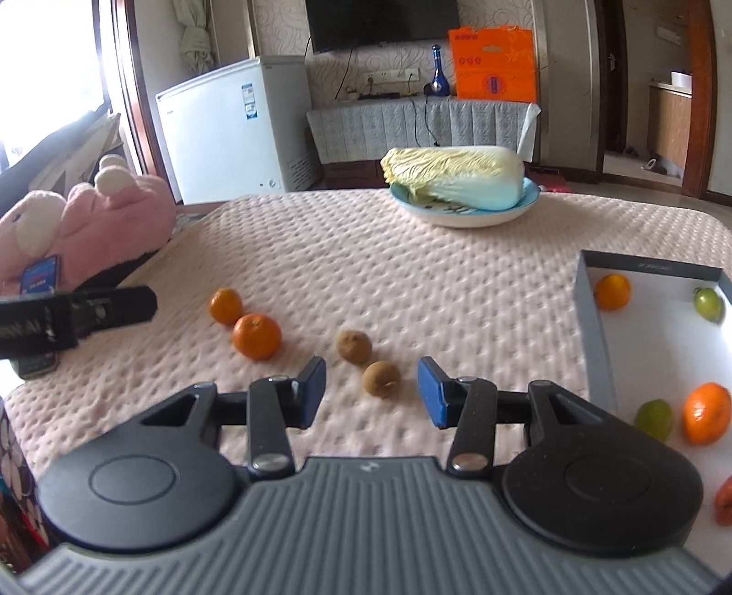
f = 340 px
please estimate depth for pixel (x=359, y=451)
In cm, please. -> 18.1 cm
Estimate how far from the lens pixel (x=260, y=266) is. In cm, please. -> 37.6 cm
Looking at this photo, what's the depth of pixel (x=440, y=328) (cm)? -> 26.0 cm
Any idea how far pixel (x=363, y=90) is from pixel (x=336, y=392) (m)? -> 2.152 m
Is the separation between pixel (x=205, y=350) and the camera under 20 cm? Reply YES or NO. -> NO
